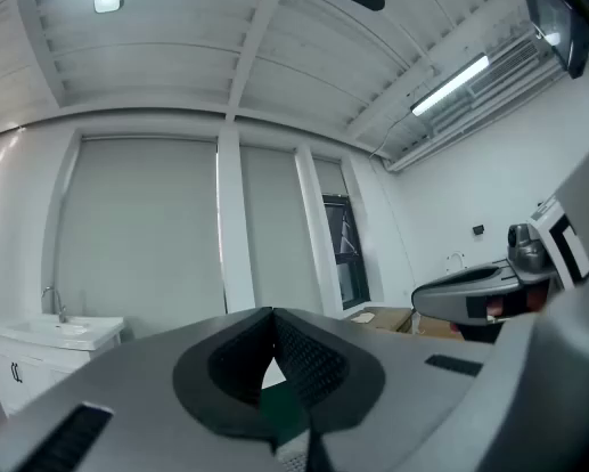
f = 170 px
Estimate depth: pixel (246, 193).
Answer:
About 1.68 metres.
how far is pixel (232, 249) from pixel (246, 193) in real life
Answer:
About 0.64 metres.
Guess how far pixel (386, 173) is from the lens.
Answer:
About 3.03 metres.
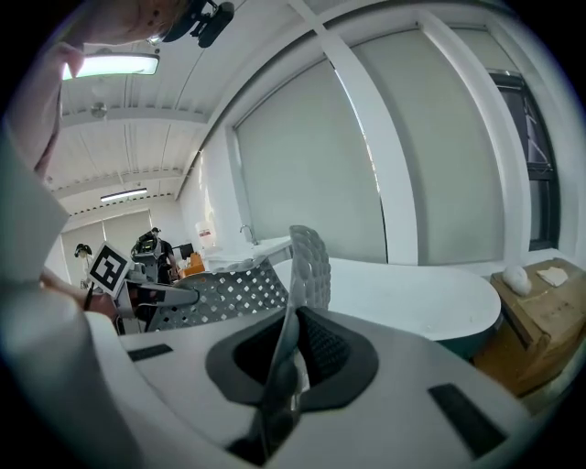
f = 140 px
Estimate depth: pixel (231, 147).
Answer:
About 1.61 metres.
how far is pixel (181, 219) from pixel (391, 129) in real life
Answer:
About 5.30 metres.
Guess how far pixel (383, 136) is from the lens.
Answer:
About 0.69 metres.
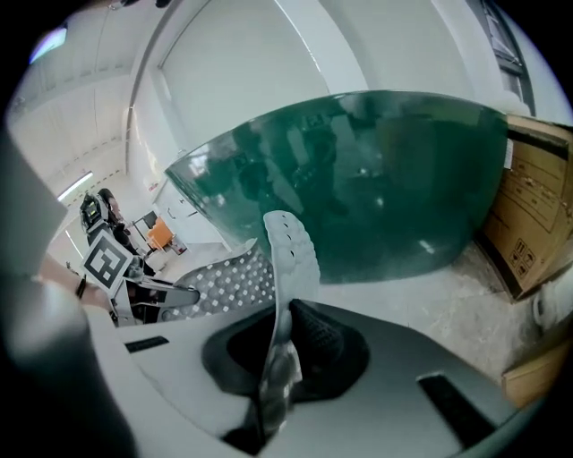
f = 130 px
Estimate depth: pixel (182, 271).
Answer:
About 1.25 metres.
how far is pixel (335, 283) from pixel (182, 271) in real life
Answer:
About 1.58 metres.
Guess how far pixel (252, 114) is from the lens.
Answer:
About 0.85 metres.
